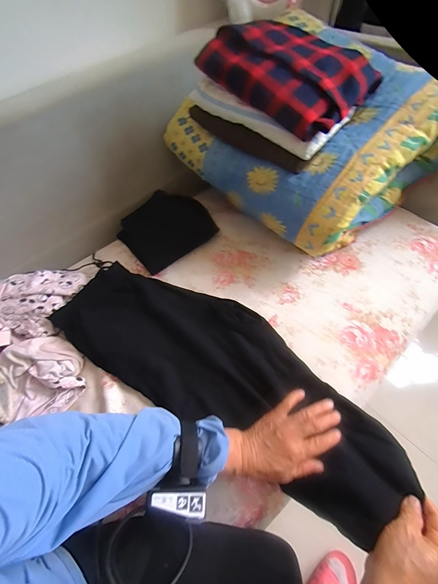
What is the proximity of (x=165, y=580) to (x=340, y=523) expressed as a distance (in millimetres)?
227

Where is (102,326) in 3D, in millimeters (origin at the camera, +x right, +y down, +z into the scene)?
(-242, 71, 563)

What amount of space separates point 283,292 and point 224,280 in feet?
0.451

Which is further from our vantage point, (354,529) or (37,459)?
(354,529)

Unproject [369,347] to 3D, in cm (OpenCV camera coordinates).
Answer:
(28.3, 10.4, 50.7)

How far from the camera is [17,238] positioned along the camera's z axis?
0.668 metres

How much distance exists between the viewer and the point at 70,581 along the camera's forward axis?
1.042 ft

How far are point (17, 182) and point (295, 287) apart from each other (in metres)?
0.651

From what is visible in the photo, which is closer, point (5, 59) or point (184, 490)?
point (184, 490)

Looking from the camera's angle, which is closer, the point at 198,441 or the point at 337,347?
the point at 198,441

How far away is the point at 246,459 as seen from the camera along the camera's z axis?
359mm

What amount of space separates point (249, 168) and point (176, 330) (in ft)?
1.232

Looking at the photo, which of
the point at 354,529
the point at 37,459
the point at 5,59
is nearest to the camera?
the point at 37,459

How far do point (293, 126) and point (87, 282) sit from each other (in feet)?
1.744

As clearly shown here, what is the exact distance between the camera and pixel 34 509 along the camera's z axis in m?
0.223

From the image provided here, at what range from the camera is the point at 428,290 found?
56.5cm

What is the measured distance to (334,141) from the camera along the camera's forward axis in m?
0.534

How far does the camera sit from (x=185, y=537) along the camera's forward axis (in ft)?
1.160

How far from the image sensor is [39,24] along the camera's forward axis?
0.480 meters

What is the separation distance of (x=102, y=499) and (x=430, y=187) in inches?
37.16

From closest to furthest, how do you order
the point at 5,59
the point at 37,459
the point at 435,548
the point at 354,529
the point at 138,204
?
the point at 37,459, the point at 435,548, the point at 354,529, the point at 5,59, the point at 138,204

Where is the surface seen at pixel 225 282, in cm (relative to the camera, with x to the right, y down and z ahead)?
(1.5, -2.3, 62.3)

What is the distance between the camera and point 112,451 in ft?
0.965
